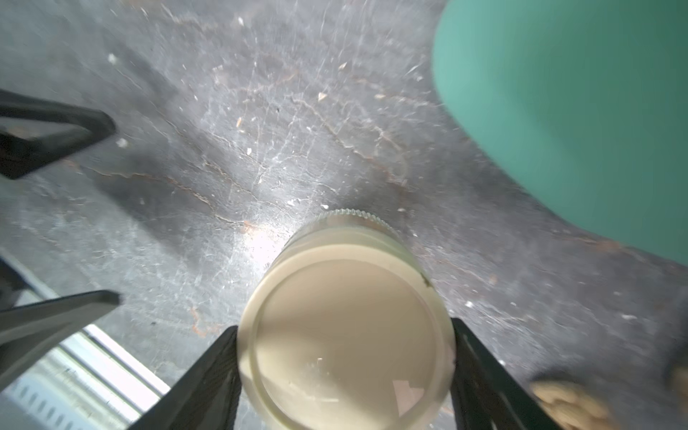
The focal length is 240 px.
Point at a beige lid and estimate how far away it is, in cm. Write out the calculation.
Location: (347, 335)
Opposite edges: (239, 329), (450, 328)
Size in the image = sqrt((450 - 239)^2 + (329 - 328)^2) = 211 px
True size ≈ 7.5 cm
Depth = focal length * true size / size in the image = 240 * 7.5 / 211 = 8.5 cm
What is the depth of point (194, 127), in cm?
18.9
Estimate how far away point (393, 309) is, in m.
0.086
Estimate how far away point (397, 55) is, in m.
0.168
